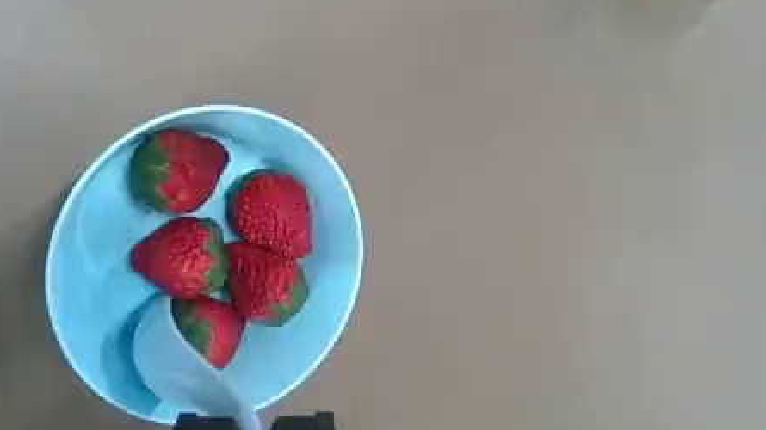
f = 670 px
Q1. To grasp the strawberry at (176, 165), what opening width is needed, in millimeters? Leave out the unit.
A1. 31

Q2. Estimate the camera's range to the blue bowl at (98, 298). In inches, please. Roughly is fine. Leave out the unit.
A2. 10

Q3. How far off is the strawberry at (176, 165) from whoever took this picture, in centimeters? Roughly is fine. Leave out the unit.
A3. 24

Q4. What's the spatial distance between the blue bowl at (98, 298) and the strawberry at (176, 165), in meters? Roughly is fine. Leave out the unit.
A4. 0.06

